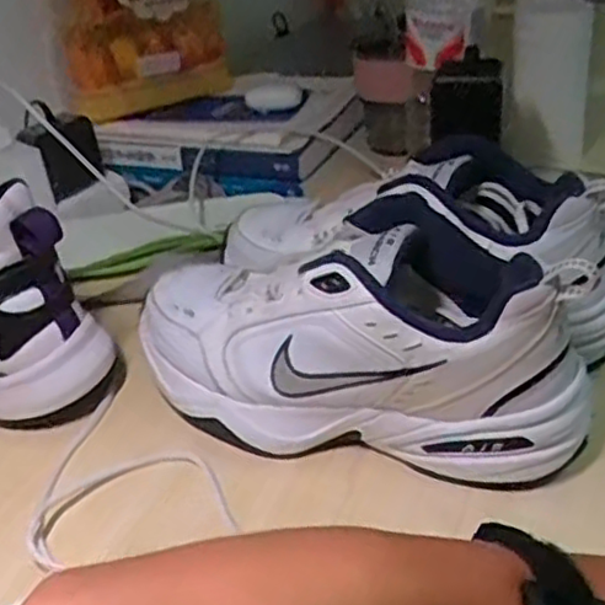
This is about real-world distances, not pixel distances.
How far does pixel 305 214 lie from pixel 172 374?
0.151m

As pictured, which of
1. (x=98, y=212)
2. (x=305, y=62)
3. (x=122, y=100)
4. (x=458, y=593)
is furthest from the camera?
(x=305, y=62)

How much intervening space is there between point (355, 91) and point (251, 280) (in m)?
0.376

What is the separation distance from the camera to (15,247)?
0.449 metres

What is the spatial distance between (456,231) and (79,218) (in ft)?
1.314

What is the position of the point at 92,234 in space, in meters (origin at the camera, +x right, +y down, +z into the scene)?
(-0.190, -0.062, 0.720)

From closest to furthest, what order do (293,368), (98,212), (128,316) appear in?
(293,368) → (128,316) → (98,212)

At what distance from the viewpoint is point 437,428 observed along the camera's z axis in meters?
0.408

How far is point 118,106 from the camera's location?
0.795m

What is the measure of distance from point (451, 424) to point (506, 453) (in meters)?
0.030

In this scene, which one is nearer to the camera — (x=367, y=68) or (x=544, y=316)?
(x=544, y=316)

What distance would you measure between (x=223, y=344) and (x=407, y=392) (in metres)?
0.115

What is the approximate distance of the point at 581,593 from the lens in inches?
10.18

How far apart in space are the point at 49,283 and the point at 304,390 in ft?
0.560

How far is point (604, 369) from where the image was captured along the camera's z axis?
0.475 meters

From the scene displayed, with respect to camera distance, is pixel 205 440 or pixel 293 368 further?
pixel 205 440

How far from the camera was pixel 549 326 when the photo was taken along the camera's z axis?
0.374 m

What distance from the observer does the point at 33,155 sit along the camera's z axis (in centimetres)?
69.0

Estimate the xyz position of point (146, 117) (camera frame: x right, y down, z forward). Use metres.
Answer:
(-0.156, -0.186, 0.796)

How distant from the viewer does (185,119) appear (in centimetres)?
78.3

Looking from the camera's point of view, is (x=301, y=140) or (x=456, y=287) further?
(x=301, y=140)

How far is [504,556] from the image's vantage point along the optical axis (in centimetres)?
25.9

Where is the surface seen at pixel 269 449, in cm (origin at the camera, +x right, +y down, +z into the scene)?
(-1.8, 8.3, 44.7)
